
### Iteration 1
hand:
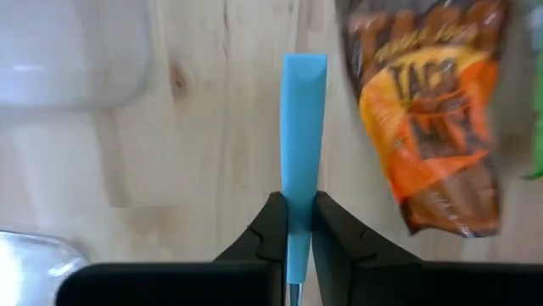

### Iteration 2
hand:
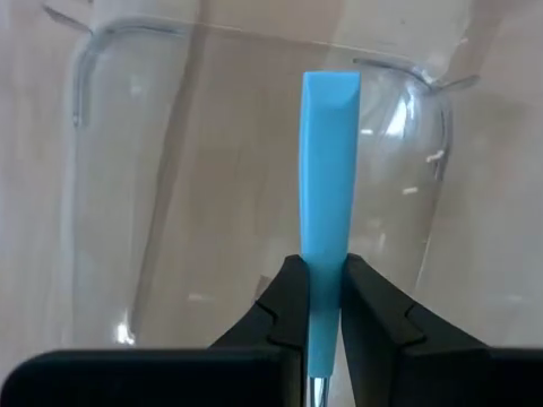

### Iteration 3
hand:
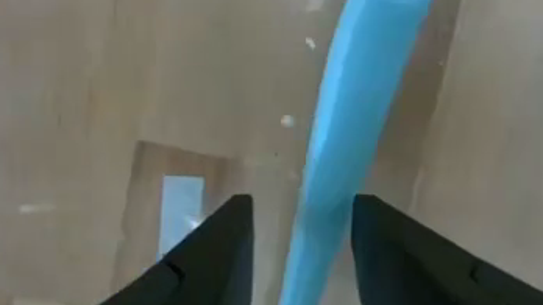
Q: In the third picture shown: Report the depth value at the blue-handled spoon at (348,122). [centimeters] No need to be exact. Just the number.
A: 11
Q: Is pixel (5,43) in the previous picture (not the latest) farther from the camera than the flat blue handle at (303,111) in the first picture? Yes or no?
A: Yes.
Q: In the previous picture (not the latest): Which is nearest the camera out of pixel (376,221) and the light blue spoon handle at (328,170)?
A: light blue spoon handle at (328,170)
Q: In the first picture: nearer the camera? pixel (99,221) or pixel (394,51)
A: pixel (394,51)
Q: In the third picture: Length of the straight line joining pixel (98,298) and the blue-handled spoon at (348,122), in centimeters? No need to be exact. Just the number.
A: 8
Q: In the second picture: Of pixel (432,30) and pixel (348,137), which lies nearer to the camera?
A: pixel (348,137)
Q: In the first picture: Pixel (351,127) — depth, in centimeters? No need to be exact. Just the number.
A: 15
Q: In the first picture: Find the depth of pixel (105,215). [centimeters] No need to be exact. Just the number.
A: 16
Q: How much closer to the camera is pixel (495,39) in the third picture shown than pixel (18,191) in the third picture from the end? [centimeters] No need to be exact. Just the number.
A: 4
